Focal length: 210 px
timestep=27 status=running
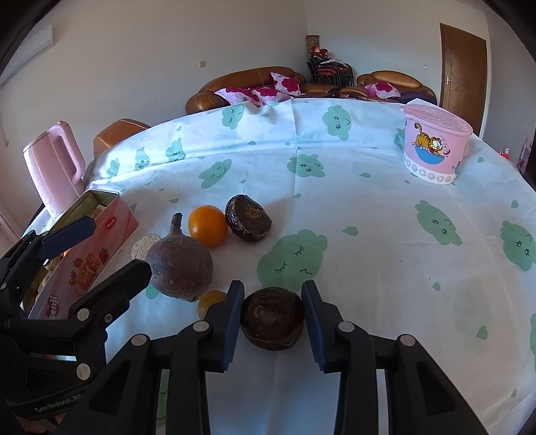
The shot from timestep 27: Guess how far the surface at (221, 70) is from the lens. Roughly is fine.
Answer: 2.28 metres
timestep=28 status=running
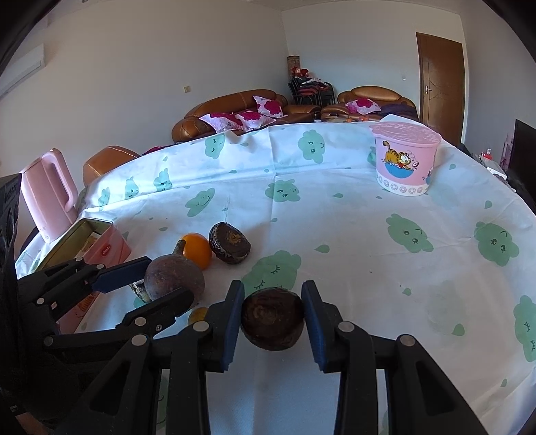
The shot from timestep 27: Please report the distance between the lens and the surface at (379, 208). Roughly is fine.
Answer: 0.19 metres
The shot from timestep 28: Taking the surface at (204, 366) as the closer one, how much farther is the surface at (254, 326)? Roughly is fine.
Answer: 0.04 metres
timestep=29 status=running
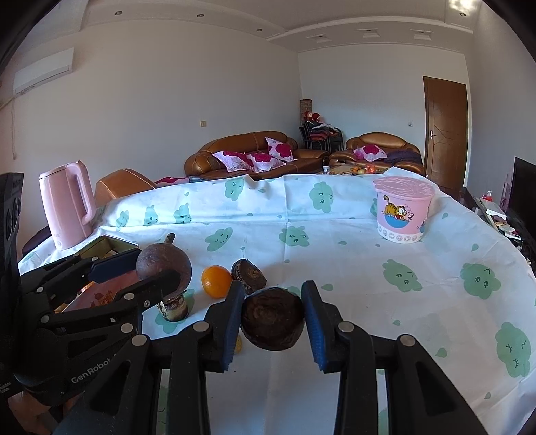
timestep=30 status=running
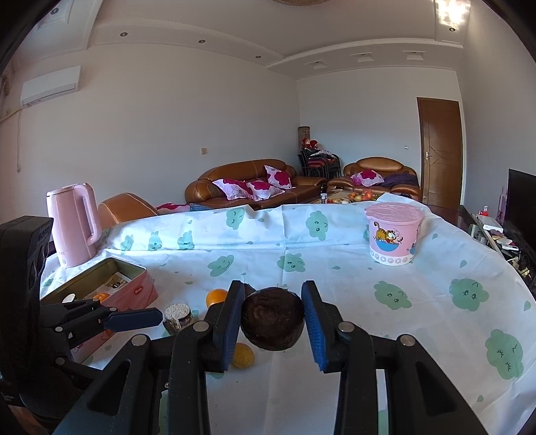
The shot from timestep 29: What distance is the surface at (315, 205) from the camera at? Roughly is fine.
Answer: 0.38 metres
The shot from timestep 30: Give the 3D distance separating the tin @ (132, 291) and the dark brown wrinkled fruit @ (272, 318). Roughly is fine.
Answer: 0.24 metres
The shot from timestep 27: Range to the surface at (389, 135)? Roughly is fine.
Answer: 0.28 metres
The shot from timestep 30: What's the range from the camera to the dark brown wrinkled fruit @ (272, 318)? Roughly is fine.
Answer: 0.10 metres
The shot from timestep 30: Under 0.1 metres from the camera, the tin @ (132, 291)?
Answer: no
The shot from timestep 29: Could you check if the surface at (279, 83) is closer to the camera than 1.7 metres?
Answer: no
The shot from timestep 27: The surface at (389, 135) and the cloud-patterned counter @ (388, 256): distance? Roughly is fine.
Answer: 0.23 metres
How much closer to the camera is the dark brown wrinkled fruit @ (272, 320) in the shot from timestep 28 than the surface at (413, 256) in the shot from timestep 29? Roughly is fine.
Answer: 0.14 metres
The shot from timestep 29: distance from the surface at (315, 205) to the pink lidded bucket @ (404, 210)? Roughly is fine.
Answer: 0.16 metres
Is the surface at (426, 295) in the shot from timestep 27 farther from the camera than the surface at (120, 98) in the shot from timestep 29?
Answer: no
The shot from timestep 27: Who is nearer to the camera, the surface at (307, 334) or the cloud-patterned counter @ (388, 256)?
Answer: the surface at (307, 334)
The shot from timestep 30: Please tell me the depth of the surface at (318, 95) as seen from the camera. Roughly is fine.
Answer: 3.90 metres
